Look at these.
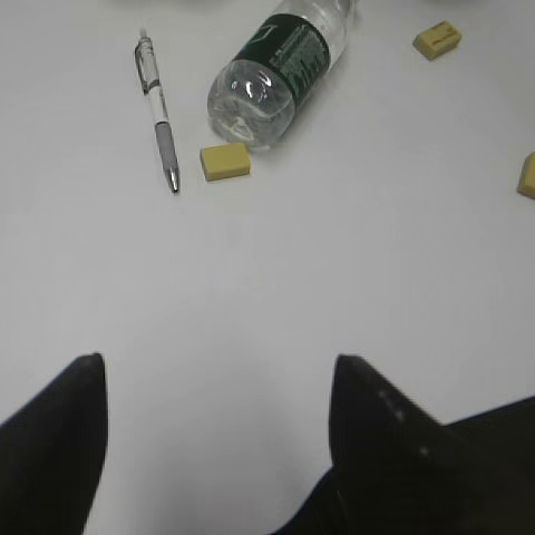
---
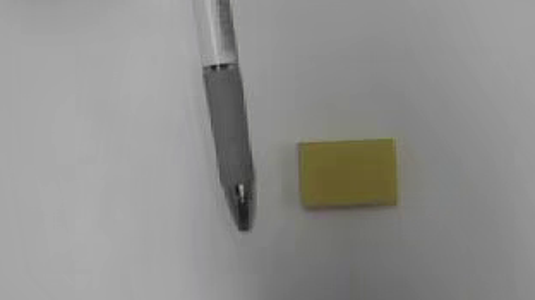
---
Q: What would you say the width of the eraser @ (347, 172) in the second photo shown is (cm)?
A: 2.2
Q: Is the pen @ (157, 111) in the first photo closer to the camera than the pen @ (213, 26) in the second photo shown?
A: No.
